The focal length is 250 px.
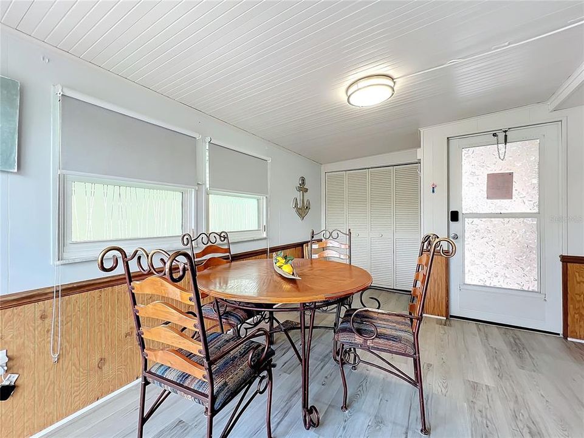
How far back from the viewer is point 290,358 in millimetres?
2246

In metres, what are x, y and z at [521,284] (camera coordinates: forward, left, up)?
(2.71, -2.48, -0.71)

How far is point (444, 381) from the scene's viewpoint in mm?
1871

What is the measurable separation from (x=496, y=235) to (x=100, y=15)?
152 inches

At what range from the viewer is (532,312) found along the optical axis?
265cm

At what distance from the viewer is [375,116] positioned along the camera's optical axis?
8.96 ft

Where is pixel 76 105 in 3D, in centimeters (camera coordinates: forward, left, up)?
(167, 144, 76)

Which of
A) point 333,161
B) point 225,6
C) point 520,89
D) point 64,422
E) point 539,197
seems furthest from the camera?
point 333,161

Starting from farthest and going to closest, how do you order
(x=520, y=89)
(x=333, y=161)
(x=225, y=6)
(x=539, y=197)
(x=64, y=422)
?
1. (x=333, y=161)
2. (x=539, y=197)
3. (x=520, y=89)
4. (x=64, y=422)
5. (x=225, y=6)

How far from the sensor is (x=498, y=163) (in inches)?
110

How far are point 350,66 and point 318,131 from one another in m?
1.40

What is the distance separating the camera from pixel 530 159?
2.67 meters

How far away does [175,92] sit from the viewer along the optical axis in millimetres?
2170

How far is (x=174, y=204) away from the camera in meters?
2.37

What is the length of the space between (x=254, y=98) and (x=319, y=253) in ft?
5.72

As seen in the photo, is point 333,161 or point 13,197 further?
point 333,161

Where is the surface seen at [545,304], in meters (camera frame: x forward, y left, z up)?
(2.59, -2.63, -0.89)

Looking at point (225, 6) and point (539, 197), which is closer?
point (225, 6)

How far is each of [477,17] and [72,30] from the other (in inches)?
90.6

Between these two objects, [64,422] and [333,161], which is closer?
[64,422]

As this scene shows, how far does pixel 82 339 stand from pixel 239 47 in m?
2.17

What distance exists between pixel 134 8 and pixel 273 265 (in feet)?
5.73

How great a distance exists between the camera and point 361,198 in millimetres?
4605
